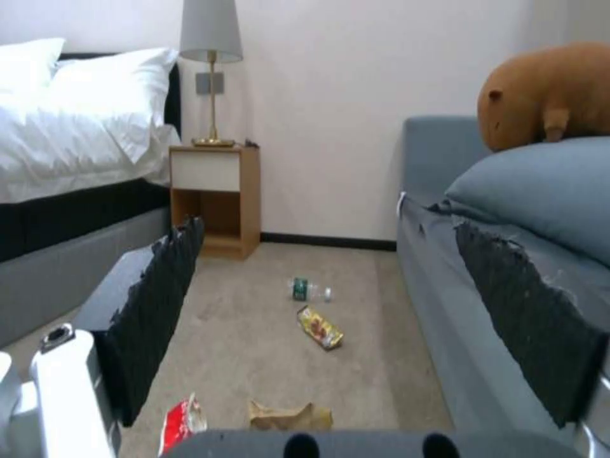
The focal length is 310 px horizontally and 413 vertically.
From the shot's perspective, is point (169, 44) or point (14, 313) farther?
point (169, 44)

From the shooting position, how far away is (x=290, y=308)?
3.836 ft

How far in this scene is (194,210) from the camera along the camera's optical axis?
1.788 metres

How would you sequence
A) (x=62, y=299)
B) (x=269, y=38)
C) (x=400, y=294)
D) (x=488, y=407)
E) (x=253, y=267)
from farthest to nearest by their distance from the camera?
1. (x=269, y=38)
2. (x=253, y=267)
3. (x=400, y=294)
4. (x=62, y=299)
5. (x=488, y=407)

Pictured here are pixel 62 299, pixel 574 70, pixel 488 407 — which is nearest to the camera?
pixel 488 407

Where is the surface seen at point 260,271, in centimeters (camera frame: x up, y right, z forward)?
(-14.9, -21.6, 148.9)

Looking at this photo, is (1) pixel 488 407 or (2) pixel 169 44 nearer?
(1) pixel 488 407

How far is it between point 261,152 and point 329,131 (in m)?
0.416

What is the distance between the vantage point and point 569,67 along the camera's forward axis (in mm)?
817

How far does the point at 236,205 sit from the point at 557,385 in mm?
1787

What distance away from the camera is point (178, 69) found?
1.848 meters

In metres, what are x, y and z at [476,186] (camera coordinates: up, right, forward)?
(0.099, 0.520, 0.935)

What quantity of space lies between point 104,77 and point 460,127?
1.876m

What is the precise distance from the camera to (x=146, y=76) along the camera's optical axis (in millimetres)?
1674

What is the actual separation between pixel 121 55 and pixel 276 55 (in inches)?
34.84

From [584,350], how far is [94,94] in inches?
78.83

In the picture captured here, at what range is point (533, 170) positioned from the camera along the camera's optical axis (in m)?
0.769

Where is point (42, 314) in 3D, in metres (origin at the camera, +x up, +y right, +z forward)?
(-0.206, -0.856, 0.995)

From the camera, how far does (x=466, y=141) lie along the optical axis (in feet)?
5.034

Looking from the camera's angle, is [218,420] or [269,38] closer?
[218,420]

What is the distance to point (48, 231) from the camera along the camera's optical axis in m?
1.034

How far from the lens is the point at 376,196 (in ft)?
5.834

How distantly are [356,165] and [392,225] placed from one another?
1.088 feet
